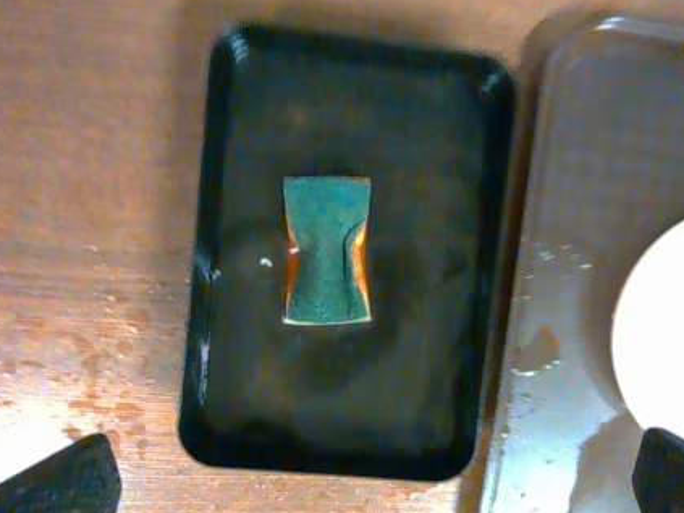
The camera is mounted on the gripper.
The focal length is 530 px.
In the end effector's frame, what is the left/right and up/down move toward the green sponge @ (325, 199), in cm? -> It's 3.5 cm left and 3.2 cm down in the gripper's frame.
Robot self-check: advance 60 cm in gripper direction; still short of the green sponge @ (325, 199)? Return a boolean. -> false
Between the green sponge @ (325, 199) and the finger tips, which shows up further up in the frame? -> In the frame, the green sponge @ (325, 199) appears further up.
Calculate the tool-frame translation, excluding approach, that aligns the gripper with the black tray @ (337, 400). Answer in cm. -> In gripper coordinates, pointing the fingers straight at the black tray @ (337, 400) calls for a shift of 3.1 cm left and 16.8 cm down.
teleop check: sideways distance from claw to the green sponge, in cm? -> Should be 3.5 cm left.
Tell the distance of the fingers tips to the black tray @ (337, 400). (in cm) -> About 27.9 cm from the black tray @ (337, 400).
